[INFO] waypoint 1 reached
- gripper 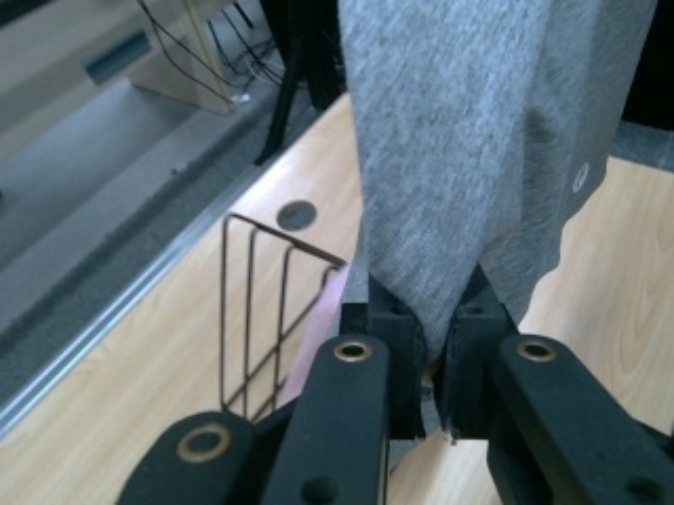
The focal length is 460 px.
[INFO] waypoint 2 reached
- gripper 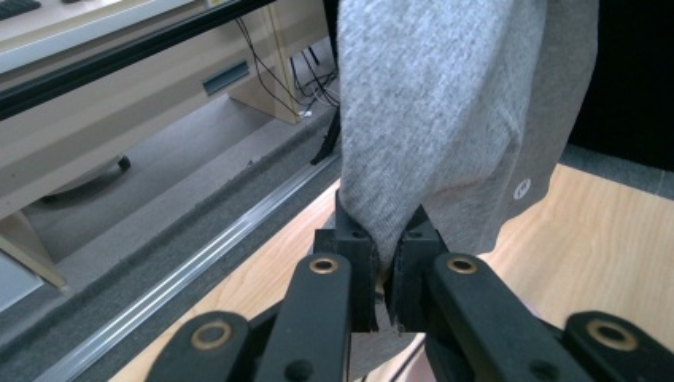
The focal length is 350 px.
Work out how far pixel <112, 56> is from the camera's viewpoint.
About 29.2 inches from the camera.
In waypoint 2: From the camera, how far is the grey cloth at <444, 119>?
3.2 inches or so.
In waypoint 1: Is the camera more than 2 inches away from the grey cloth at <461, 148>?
Yep
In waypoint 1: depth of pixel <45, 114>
Maybe 49.4 inches.
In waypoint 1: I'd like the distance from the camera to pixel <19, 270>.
Close to 55.8 inches.
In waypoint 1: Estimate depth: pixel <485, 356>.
Its depth is about 3.0 inches.
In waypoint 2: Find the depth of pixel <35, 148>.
It's roughly 39.2 inches from the lens.
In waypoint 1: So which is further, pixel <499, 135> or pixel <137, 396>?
Probably pixel <137, 396>.
